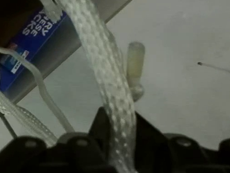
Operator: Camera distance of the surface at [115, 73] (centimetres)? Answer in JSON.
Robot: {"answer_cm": 14.9}
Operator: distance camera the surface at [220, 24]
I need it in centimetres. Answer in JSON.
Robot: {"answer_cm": 49.6}
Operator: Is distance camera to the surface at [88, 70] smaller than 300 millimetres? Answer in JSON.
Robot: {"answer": false}
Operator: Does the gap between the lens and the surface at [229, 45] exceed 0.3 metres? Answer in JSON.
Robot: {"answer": true}
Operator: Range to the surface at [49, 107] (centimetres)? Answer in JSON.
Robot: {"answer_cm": 52.6}
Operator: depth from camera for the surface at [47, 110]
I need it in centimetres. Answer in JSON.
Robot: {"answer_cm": 53.1}
